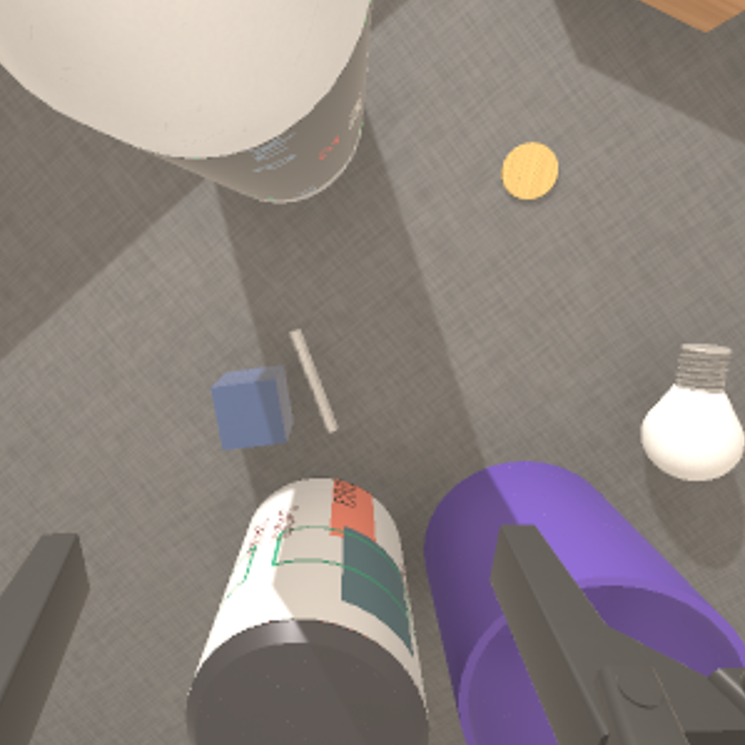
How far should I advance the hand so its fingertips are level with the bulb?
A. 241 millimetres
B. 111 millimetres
B
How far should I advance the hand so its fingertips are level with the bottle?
11 millimetres
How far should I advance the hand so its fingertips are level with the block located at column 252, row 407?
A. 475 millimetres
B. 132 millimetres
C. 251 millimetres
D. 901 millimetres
B
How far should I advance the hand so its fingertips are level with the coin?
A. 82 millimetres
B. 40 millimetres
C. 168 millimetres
C
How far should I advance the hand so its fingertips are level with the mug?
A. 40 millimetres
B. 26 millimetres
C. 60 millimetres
C
